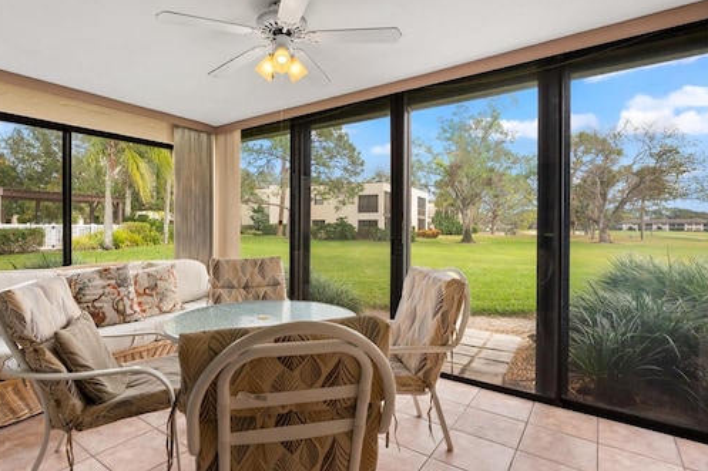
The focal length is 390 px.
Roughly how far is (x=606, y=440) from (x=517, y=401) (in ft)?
1.79

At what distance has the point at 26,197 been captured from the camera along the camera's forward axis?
3141mm

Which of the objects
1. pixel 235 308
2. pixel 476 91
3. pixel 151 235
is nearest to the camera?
pixel 235 308

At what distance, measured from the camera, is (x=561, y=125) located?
2.73 meters

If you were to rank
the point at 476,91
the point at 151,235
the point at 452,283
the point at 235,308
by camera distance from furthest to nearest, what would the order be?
the point at 151,235, the point at 476,91, the point at 235,308, the point at 452,283

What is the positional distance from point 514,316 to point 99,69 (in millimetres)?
3591

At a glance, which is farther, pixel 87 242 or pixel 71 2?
pixel 87 242

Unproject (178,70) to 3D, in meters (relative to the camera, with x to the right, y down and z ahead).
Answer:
(-1.35, -1.27, 2.87)

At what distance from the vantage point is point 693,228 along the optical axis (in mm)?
2422

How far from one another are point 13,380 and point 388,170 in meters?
3.01

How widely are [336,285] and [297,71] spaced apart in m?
2.25

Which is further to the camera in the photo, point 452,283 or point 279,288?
point 279,288

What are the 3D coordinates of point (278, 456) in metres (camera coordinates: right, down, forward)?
(-0.21, 0.59, 1.05)

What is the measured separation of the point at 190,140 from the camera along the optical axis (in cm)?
434

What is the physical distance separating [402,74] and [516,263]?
5.50 feet

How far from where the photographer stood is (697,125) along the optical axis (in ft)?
7.84

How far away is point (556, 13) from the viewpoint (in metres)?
2.28

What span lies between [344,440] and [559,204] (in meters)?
2.31

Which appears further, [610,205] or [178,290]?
[178,290]

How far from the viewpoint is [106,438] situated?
2103mm

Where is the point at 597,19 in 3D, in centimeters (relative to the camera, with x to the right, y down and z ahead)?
(138, -124, 235)

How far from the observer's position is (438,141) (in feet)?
10.6

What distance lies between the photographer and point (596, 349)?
2.67 meters
